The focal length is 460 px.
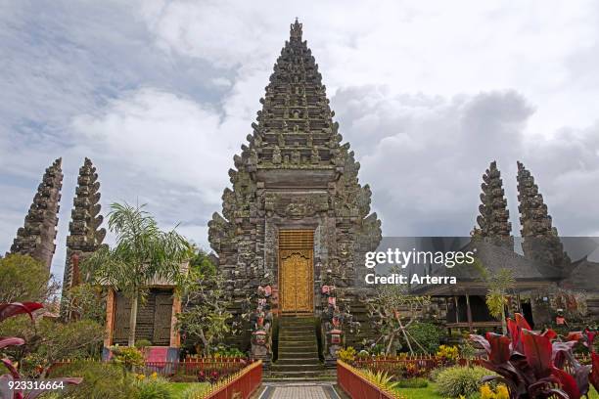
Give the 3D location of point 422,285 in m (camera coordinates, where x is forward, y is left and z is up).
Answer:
(22.89, -6.08, -4.24)

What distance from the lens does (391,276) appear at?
19.4m

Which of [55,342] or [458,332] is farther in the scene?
[458,332]

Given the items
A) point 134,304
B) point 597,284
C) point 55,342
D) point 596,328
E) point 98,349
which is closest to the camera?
point 55,342

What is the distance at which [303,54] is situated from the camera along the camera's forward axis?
2944 cm

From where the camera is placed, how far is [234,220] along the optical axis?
869 inches

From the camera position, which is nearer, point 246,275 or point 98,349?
point 98,349

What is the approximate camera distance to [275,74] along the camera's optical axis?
2767 centimetres

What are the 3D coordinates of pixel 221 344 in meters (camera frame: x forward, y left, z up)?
(17.56, 2.96, -5.52)

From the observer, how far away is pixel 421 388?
12.1m

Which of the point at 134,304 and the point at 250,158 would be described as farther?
the point at 250,158

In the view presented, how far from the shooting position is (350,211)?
2242 centimetres

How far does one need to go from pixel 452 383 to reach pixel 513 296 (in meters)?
13.4

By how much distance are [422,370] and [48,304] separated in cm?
1293

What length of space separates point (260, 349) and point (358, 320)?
480 centimetres

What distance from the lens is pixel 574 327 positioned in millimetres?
21203

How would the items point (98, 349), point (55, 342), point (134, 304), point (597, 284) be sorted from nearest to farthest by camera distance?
point (55, 342) < point (134, 304) < point (98, 349) < point (597, 284)

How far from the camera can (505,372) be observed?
3824 millimetres

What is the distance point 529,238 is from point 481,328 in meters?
9.16

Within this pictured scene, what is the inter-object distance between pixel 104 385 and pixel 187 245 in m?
6.91

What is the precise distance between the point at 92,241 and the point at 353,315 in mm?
17037

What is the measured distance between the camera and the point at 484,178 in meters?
32.8

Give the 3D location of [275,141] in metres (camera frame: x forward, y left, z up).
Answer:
(23.91, 1.24, 3.01)
